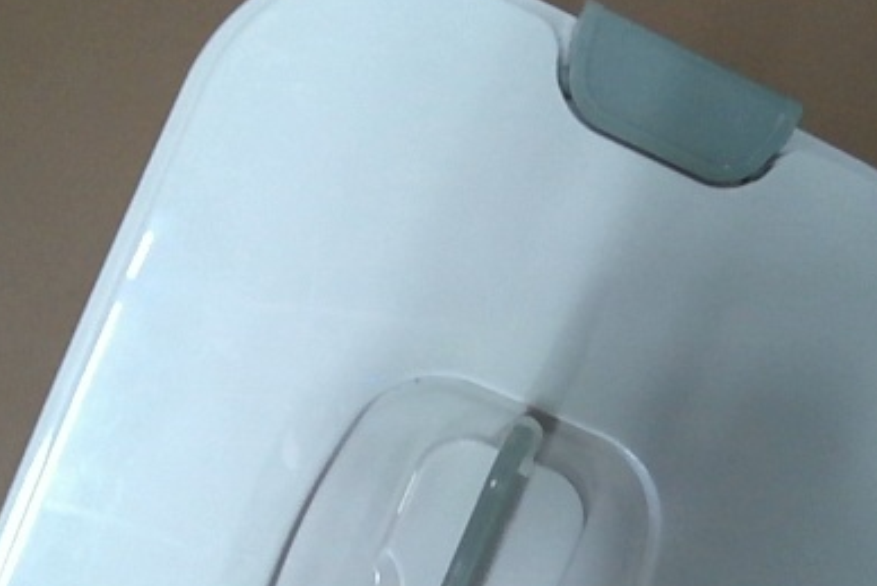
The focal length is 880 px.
Turn the image a quarter turn counterclockwise. Which of the lid or the grey clip would then be further left? the grey clip
If a spotlight sweeping sideways lit the lid first and then the grey clip, which way was it moving, left or right? right
Reading the picture as a north-up map, is the lid further north than the grey clip? no
Hit the grey clip sideways toward the farthest side edge of the frame. Which way is that, left or right? left
